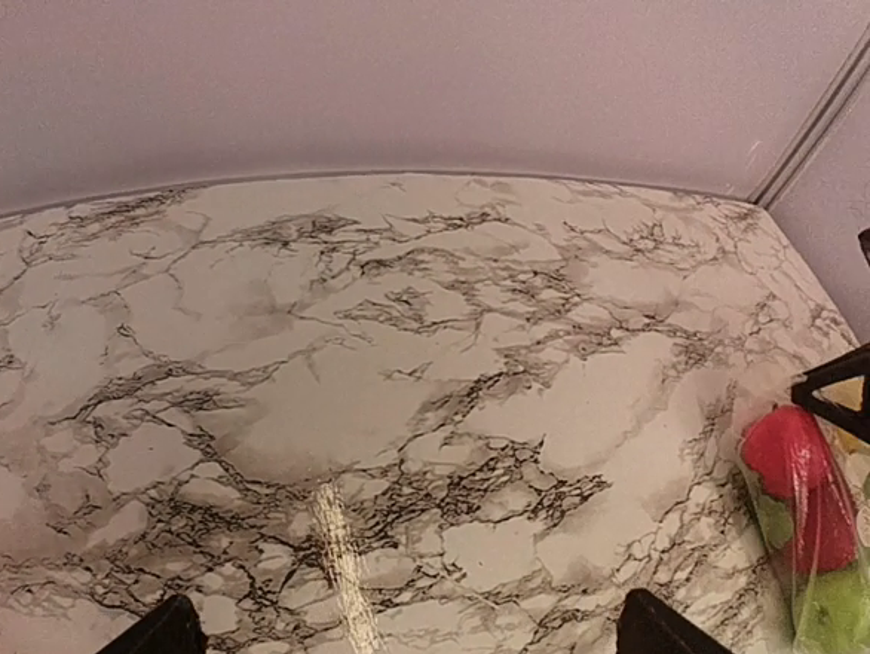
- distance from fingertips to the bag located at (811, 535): 329 millimeters
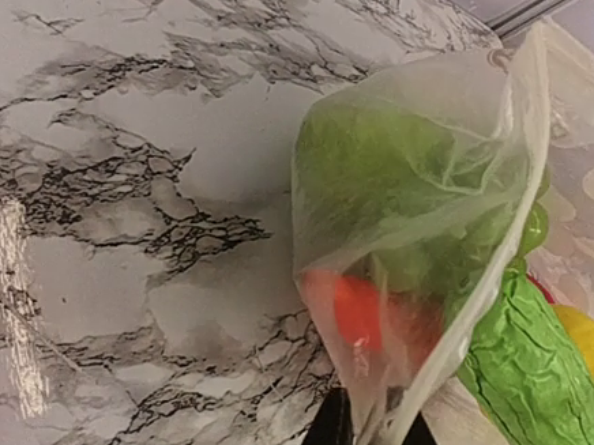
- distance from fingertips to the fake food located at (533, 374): 72 millimeters
